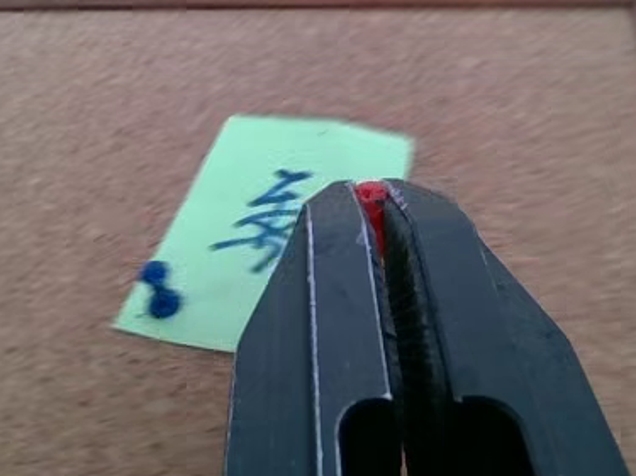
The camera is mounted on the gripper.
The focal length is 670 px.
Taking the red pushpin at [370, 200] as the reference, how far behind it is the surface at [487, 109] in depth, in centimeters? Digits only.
9.4

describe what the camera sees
A dark gripper holds something small and red in front of a brown corkboard-like surface, where a light green note with blue writing is held by a blue pushpin.

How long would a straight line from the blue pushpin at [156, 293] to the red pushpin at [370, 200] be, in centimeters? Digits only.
7.4

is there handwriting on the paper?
Yes, there's dark blue handwriting on it.

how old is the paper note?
Can't tell from the photo.

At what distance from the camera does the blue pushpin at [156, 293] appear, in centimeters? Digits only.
14.8

